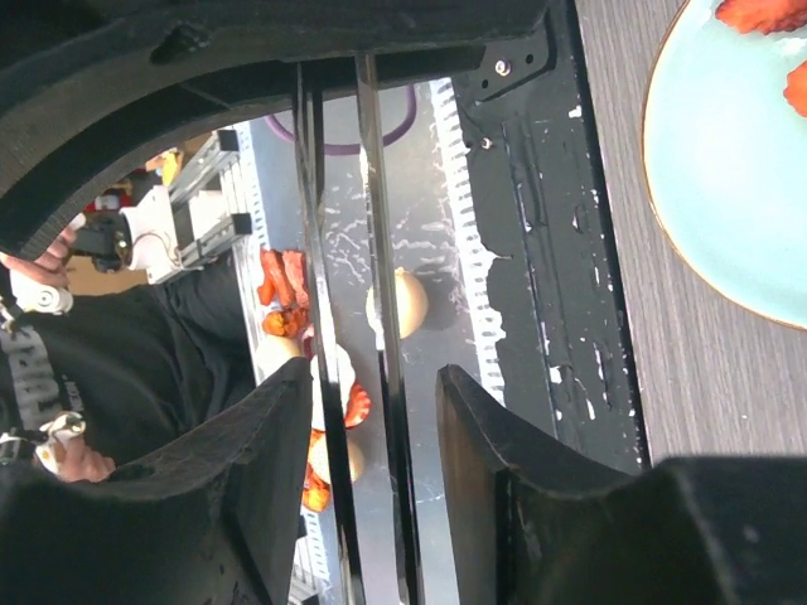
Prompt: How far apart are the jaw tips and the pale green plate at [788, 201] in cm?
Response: 23.7 cm.

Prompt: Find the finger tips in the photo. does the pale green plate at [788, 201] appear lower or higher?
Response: Higher.

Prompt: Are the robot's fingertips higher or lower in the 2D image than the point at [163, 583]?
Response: Higher.

